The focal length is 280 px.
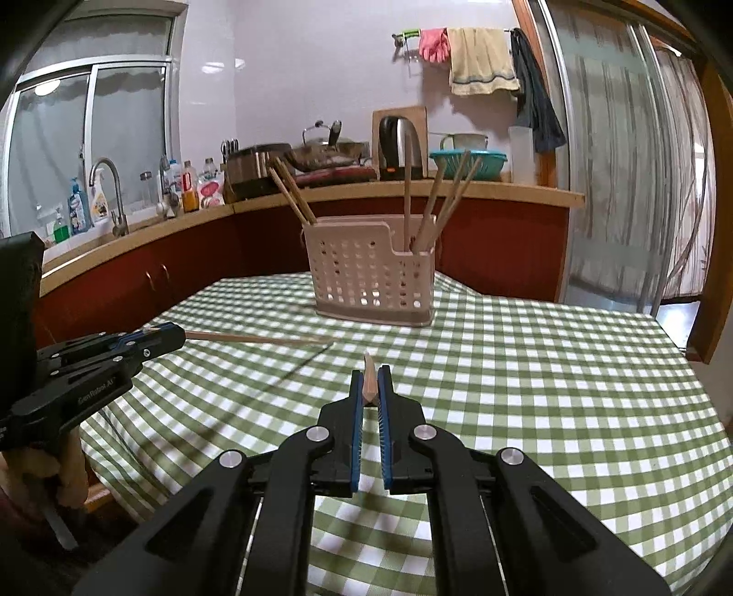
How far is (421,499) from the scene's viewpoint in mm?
167

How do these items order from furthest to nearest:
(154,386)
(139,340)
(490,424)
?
(154,386) > (490,424) > (139,340)

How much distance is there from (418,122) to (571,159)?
72.2cm

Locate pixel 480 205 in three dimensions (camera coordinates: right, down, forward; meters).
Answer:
(0.274, -0.253, 0.617)

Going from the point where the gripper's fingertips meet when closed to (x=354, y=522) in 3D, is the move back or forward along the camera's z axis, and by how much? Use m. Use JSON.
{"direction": "forward", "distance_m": 0.025}

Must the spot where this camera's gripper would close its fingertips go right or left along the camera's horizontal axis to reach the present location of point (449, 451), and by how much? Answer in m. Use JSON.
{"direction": "right", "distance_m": 0.022}

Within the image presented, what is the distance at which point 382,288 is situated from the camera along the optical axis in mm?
377

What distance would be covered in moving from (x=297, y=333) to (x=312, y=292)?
154 millimetres

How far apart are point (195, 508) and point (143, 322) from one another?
34.24 inches

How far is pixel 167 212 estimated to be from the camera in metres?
1.033

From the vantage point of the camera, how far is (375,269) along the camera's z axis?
367mm

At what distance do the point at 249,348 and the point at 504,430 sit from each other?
33.2cm

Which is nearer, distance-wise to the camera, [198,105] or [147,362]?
[147,362]

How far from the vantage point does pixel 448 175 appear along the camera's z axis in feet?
2.951

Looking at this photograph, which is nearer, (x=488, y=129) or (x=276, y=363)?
(x=276, y=363)

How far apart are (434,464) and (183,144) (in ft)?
5.701

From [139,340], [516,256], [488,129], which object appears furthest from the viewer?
[488,129]

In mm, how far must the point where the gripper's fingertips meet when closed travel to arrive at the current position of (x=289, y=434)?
147

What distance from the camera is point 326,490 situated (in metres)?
0.065

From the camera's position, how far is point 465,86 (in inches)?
32.41

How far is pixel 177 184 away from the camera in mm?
1024

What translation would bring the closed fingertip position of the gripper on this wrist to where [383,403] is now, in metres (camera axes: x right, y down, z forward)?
(0.004, -0.004, -0.035)

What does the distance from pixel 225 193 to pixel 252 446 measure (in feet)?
4.100

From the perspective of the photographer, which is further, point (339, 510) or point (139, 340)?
point (339, 510)

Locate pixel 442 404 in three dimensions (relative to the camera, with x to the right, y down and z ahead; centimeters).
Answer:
(7.1, 9.1, 25.3)

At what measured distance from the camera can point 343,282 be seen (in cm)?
39.6

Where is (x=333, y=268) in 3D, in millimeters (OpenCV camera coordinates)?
(-50, -57, 393)
